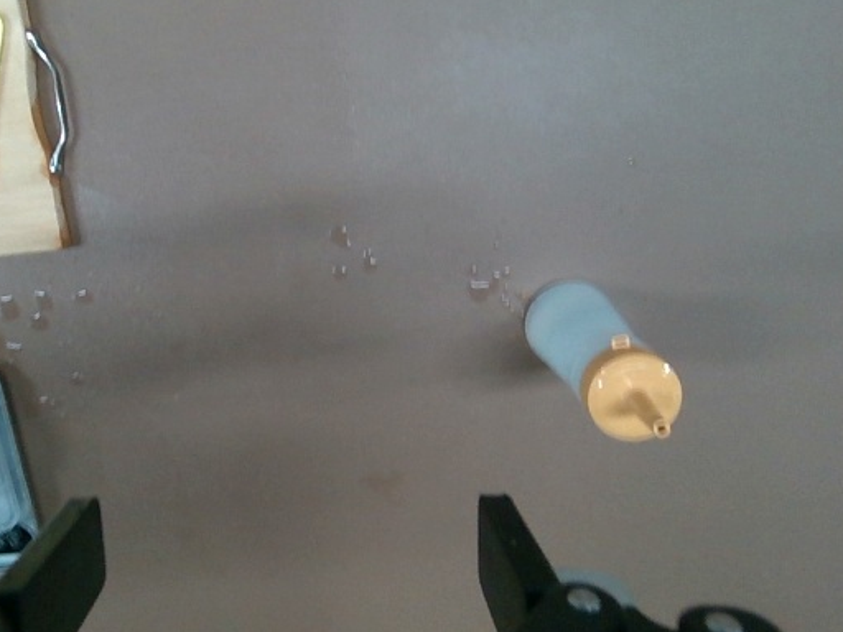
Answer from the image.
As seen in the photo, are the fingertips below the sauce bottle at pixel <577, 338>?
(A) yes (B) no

(A)

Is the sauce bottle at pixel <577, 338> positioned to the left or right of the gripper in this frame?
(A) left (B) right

(B)

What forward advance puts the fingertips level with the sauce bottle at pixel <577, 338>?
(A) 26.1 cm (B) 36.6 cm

(A)

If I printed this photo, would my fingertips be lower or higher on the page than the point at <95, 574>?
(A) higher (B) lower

(A)

